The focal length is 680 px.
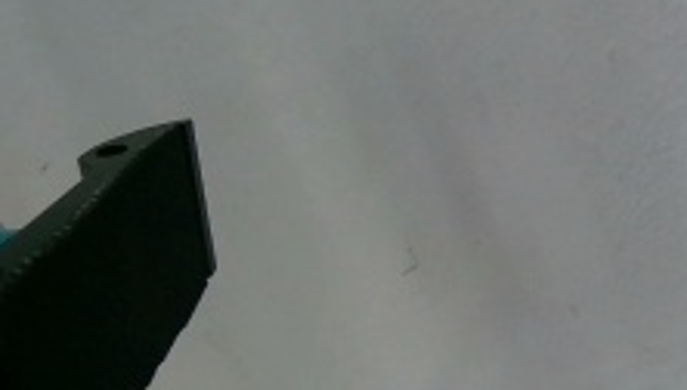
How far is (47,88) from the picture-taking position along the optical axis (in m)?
0.202

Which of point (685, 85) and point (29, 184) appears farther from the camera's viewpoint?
point (29, 184)

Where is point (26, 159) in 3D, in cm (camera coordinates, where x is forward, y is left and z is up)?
(20.7, 8.8, 1.1)

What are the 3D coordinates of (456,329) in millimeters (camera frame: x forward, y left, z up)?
(210, -36, -42)

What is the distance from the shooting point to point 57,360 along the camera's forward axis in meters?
0.072

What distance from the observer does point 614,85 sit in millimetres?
187

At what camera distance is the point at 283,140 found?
20.0 centimetres

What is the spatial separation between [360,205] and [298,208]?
0.018 metres

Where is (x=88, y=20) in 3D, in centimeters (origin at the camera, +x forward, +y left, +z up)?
(19.6, 6.9, 4.9)

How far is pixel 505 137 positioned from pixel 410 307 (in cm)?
6.0

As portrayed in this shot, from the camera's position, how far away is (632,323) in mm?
205

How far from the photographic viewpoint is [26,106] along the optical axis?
0.204m

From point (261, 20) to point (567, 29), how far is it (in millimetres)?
88

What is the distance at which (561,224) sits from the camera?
19.9 cm

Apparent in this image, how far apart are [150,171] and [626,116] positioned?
0.487 feet

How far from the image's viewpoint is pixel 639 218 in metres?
0.196

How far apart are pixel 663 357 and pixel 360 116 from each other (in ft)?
0.406

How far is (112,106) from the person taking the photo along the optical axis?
0.202 m

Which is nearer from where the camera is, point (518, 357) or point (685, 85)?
point (685, 85)

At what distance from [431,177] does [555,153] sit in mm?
38
